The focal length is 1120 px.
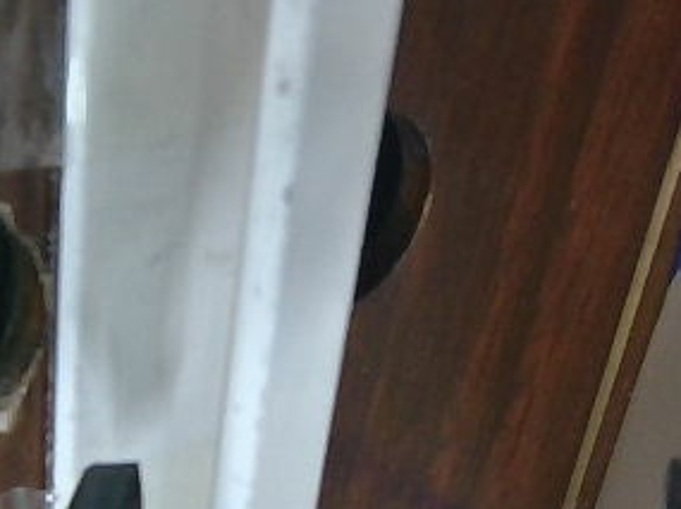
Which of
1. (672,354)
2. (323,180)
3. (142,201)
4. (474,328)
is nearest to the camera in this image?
(323,180)

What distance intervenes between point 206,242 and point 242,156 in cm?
1.3

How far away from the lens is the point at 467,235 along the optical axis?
21.4 cm

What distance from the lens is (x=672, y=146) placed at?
0.249 meters

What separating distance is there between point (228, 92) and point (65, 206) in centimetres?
2.5

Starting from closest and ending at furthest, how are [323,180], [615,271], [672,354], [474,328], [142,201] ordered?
[323,180] → [142,201] → [474,328] → [615,271] → [672,354]

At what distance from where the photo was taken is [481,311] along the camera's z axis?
230 mm

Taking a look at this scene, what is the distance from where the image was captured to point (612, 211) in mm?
245

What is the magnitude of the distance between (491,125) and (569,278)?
5.7 cm

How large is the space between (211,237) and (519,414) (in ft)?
0.422

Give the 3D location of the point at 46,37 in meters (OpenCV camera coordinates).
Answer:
(-0.034, -0.025, 0.129)

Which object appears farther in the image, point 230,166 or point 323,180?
point 230,166

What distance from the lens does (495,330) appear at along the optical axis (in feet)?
0.777

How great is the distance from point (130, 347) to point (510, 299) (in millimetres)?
103

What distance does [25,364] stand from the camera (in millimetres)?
153

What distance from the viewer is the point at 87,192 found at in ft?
0.454

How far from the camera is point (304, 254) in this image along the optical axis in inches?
4.95

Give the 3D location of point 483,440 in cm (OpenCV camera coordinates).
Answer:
(3.2, 4.2, 25.6)

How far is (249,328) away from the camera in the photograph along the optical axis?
0.424 feet

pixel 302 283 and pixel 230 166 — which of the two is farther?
pixel 230 166

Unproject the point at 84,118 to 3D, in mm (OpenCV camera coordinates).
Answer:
(-31, -16, 134)

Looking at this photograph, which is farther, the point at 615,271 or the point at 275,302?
the point at 615,271

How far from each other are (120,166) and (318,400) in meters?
0.038
